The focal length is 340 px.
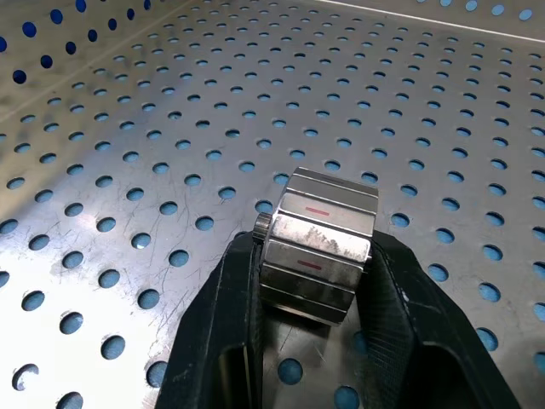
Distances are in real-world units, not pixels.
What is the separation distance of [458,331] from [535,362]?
0.049 meters

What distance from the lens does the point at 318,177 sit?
3.63 inches

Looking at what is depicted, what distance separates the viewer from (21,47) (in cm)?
15.0

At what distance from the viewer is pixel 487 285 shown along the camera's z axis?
0.103m

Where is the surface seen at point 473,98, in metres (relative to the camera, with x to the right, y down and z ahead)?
(0.103, -0.053, 0.166)

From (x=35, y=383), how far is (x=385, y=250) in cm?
9.3

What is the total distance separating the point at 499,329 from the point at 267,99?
129 millimetres

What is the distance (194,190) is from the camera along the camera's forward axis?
124 mm

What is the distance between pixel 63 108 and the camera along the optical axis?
6.18 inches

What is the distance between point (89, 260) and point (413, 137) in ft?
0.440

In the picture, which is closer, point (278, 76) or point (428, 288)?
point (428, 288)

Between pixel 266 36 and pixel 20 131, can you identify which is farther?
pixel 266 36

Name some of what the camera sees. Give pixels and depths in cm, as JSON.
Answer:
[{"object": "metal roller", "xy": [319, 243], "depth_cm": 8.0}]

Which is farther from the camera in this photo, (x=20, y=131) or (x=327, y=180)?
(x=20, y=131)

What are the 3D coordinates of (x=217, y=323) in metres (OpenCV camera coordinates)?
(-0.009, 0.022, 0.063)

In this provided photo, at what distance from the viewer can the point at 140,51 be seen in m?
0.192

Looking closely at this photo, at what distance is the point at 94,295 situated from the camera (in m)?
0.099

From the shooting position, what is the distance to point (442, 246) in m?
0.110
